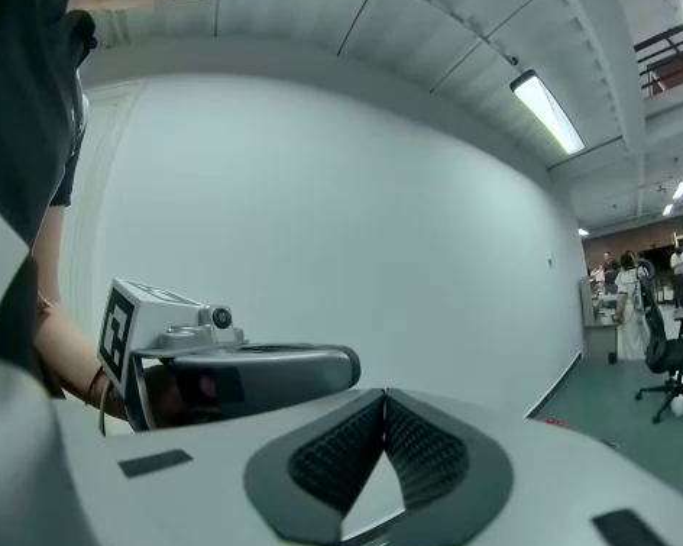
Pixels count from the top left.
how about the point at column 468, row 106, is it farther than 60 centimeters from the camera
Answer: yes
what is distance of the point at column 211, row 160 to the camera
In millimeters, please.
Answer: 738
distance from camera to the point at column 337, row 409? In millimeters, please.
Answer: 82
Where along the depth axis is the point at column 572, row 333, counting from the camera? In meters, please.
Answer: 1.548
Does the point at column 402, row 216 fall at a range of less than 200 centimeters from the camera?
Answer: yes
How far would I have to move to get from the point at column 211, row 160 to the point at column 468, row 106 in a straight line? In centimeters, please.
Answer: 185.9
